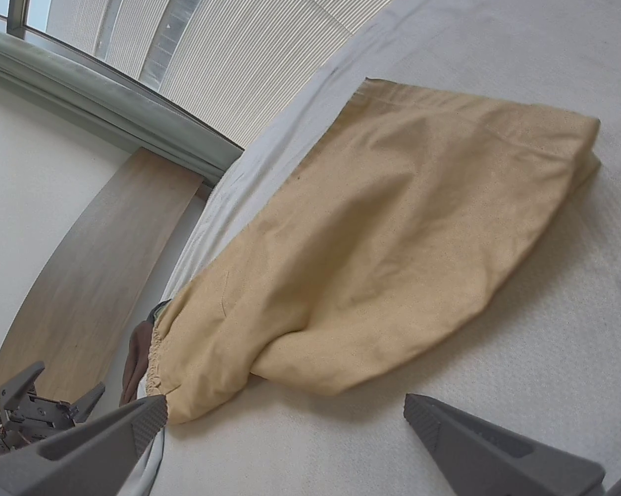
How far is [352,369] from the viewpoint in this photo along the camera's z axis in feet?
0.326

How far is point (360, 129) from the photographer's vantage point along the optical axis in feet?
0.775

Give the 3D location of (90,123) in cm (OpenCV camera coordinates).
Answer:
(-112.0, -68.0, 98.5)

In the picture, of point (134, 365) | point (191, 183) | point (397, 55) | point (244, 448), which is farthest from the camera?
point (191, 183)

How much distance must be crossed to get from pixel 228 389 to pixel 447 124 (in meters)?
0.225

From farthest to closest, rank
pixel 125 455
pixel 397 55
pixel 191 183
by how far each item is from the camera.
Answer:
pixel 191 183 > pixel 397 55 > pixel 125 455

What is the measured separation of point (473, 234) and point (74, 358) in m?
1.067

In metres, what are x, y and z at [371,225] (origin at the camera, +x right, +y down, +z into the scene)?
(0.035, -0.013, 0.145)

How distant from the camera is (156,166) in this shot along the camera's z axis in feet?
3.778

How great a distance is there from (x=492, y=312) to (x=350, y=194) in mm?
101

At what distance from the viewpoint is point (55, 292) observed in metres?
0.651

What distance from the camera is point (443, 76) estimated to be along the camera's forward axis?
189mm

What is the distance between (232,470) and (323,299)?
14.8 centimetres

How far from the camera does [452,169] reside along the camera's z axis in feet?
0.395

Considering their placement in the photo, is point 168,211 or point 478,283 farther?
point 168,211

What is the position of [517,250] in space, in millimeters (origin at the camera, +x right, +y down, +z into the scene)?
(74, 0, 79)

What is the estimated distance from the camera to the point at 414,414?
8.0 centimetres

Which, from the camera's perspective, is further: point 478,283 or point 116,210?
point 116,210

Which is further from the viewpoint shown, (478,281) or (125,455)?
(478,281)

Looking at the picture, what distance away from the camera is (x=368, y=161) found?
17.1 cm

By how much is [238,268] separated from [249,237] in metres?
0.038

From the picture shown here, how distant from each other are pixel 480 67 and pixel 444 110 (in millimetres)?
73

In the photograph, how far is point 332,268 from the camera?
0.489ft
